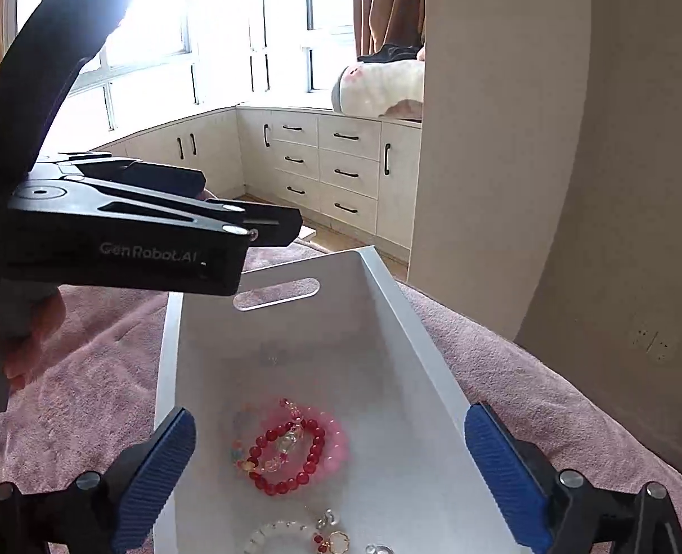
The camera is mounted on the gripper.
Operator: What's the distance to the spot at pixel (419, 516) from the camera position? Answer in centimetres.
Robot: Estimated at 20.1 cm.
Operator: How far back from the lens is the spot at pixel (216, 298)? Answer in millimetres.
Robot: 289 mm from the camera.
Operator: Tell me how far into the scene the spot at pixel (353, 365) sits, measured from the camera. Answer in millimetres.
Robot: 322 mm, roughly.
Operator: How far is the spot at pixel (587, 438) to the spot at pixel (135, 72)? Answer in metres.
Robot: Estimated: 2.687 m.
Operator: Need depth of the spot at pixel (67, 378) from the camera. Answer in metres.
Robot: 0.307 m from the camera.
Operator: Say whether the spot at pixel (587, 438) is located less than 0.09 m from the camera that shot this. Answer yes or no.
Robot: No
